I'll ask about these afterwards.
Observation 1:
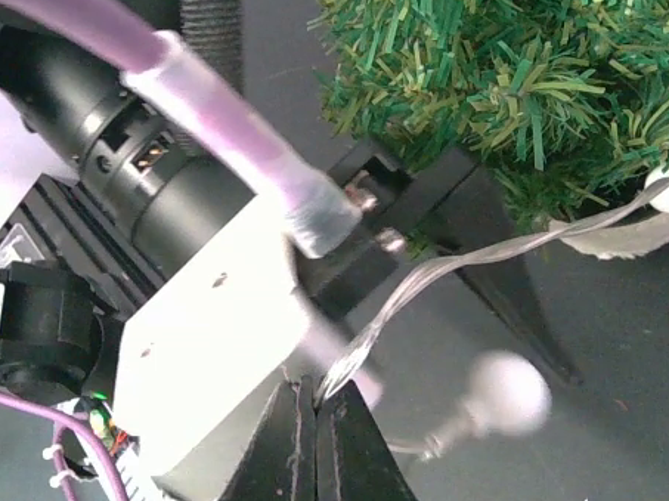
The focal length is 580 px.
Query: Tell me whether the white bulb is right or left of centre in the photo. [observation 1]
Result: Right
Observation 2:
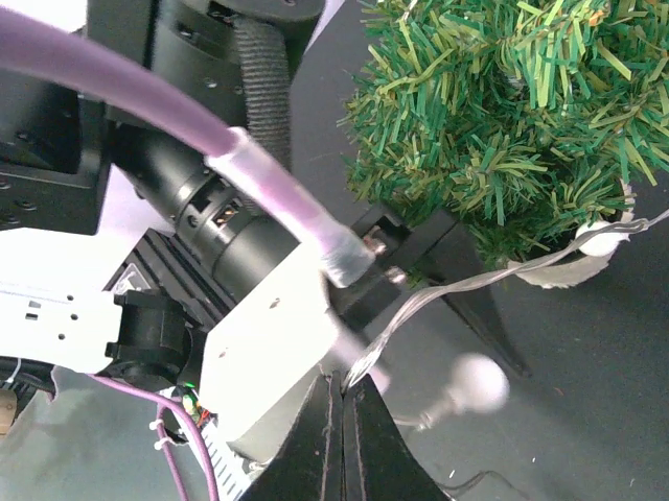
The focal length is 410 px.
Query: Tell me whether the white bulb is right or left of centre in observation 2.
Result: Right
